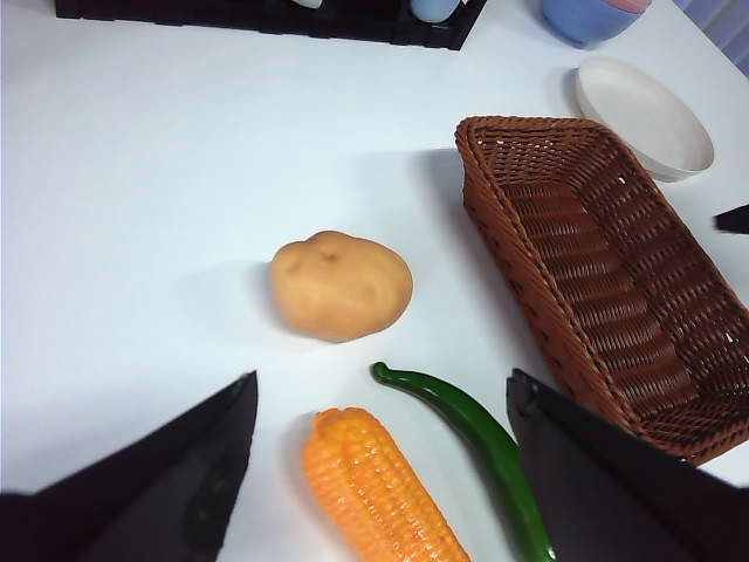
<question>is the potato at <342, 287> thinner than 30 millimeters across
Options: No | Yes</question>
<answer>No</answer>
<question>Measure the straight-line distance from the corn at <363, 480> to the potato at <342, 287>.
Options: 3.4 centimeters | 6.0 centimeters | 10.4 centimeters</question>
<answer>10.4 centimeters</answer>
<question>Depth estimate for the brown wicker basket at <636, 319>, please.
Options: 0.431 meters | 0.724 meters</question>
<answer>0.431 meters</answer>
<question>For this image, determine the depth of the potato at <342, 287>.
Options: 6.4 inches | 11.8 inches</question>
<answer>11.8 inches</answer>
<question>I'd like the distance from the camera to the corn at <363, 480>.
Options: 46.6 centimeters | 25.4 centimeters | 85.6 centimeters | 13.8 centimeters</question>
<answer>25.4 centimeters</answer>
